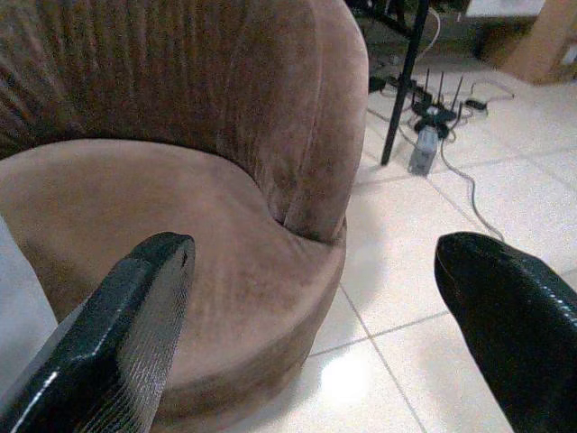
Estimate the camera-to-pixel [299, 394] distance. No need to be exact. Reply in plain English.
I'd say 81 cm.

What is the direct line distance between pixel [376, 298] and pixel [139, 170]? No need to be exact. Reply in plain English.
About 69 cm apart.

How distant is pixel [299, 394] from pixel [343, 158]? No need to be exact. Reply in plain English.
I get 56 cm.

